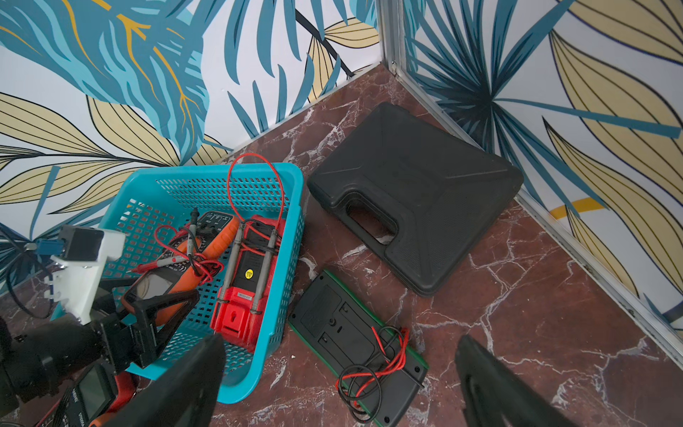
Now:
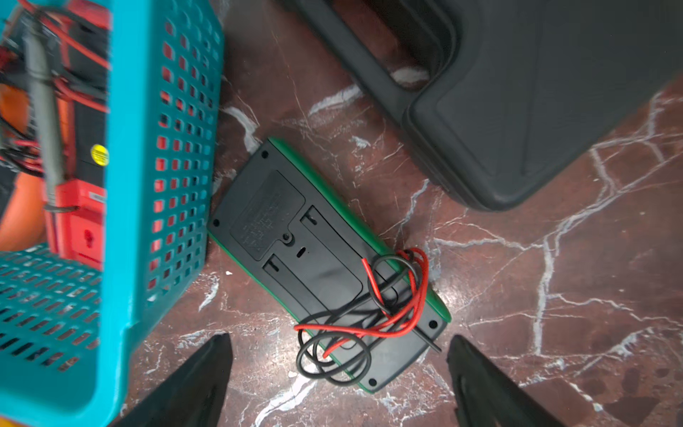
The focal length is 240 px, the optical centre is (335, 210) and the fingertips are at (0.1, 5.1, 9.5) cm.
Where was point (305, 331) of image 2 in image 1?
[343, 381]
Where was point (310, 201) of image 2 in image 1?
[344, 299]
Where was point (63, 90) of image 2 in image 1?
[244, 246]
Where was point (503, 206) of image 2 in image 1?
[429, 290]
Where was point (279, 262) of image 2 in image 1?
[327, 336]
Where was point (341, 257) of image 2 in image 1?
[362, 330]
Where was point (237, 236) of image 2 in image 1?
[304, 323]
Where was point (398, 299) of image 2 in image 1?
[395, 353]
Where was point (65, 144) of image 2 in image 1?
[235, 269]
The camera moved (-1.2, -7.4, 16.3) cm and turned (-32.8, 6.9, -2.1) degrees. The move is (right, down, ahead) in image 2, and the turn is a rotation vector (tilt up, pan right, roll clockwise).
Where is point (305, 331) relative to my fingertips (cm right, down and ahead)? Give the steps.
Same point in image 1: (343, 381)
Lens distortion: small
Without the rotation = (343, 381) rotated by (32.8, -6.9, 2.1) degrees = (312, 221)
Shift in y = 221 − 331 = -110 px
Pixels from centre = 221 − 210 = 11 px
Depth = (focal length × move down − pixels from centre × move ahead) / shift = (240 × (-7.4) − 11 × 16.3) / (-110) = (-1776 − 179.3) / (-110) = -1955.3 / (-110) = 17.8 cm
Right of the camera ≈ -2.2 cm
Down from the camera ≈ 8.4 cm
Offset = (right, down, depth) − fingertips = (-2.2, 8.4, 17.8) − (0.1, 5.1, 9.5) = (-2.3, 3.3, 8.3) cm
Between the fingers? no
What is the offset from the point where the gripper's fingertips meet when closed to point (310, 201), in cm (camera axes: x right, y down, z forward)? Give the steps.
Same point in image 1: (344, 299)
Lens distortion: small, but non-square pixels can throw off triangulation
Depth ≈ 16.3 cm
Right of the camera = (x − centre x) × depth / focal length = (310 − 335) × 16.3 / 240 = -1.7 cm
Down from the camera = (y − centre y) × depth / focal length = (201 − 210) × 16.3 / 240 = -0.6 cm
Offset = (right, down, depth) − fingertips = (-1.7, -0.6, 16.3) − (0.1, 5.1, 9.5) = (-1.8, -5.7, 6.8) cm
Between the fingers? no
